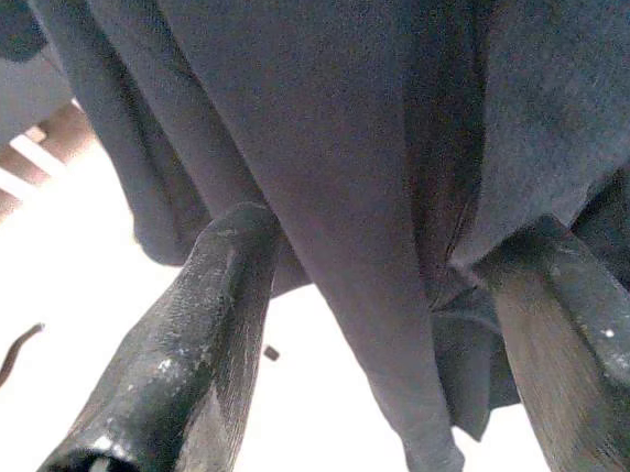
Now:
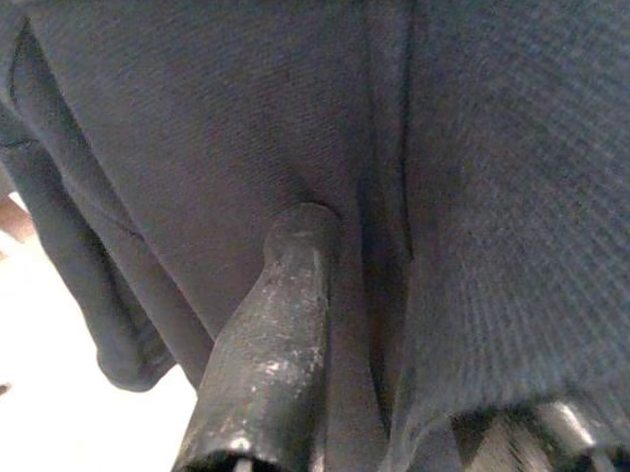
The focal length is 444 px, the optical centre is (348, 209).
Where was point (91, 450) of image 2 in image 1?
hidden
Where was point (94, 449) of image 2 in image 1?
hidden
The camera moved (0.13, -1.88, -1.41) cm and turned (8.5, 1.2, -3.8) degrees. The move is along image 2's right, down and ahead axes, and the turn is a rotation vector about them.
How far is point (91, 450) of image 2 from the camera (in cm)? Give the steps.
Match in image 1: hidden, so can't triangulate
Depth ~ 84.2 cm
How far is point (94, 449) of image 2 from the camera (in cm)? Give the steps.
Match in image 1: hidden, so can't triangulate
Depth ~ 84.3 cm
